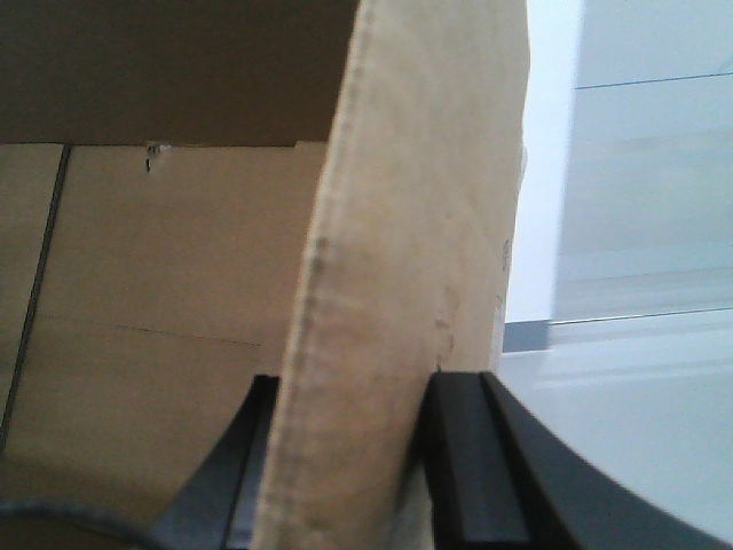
nearer the camera? point (459, 89) or point (364, 196)
Tell me briefly.

Going with point (364, 196).

Compute the norm of the vector from point (364, 196) to point (459, 89). Answer in a sentence.

I get 5.2cm.

Along the viewing direction, how far away is point (69, 411)? Tell me briefly.

Around 38.3cm.

How far away does point (308, 369) sit from the point where this was shot? Tell me briefly.

Somewhere near 6.9cm.

